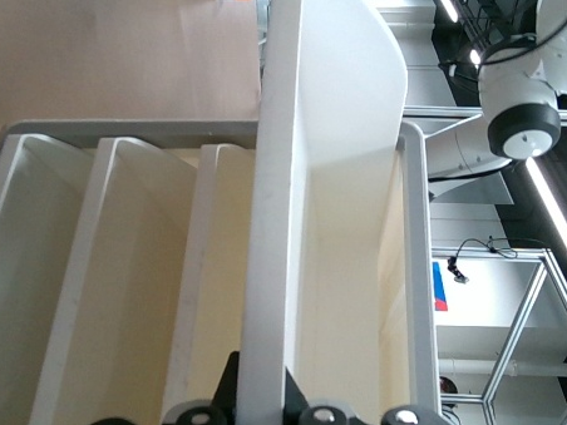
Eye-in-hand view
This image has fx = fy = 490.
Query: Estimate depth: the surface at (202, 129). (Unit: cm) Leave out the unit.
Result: 32.0
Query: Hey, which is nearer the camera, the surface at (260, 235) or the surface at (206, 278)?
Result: surface at (260, 235)
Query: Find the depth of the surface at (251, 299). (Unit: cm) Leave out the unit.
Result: 14.3
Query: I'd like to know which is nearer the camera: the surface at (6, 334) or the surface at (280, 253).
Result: surface at (280, 253)
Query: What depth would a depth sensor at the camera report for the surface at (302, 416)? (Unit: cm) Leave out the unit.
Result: 11.5
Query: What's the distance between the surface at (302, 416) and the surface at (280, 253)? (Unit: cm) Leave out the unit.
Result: 5.1
